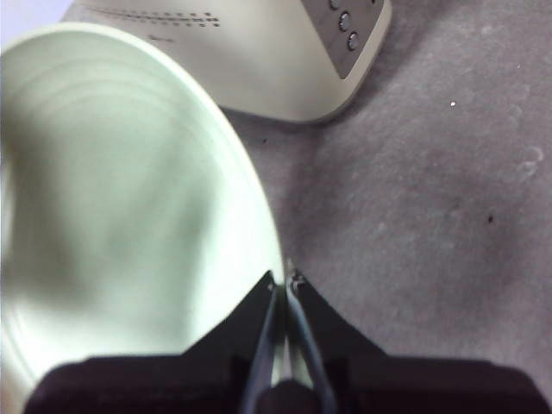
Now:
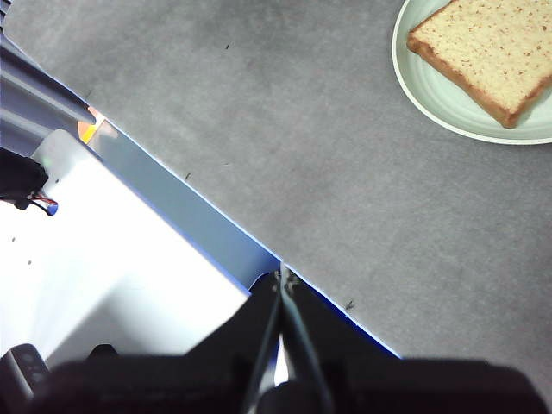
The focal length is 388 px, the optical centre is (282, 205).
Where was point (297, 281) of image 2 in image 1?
on the gripper
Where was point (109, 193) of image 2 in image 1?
hidden
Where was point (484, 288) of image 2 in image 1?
out of view
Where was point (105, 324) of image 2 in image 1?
out of view
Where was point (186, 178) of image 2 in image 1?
hidden
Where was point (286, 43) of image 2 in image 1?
hidden
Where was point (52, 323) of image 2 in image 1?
out of view
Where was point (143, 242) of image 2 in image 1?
out of view
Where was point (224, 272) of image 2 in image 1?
out of view
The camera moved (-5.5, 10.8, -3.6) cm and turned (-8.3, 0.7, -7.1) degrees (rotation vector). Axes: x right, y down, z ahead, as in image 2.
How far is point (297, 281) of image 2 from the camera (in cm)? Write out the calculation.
In image 1: it moves with the camera, so can't triangulate
Depth by eye ≈ 12.0 cm
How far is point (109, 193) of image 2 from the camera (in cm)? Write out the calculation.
In image 1: hidden, so can't triangulate
Depth by eye ≈ 45.9 cm
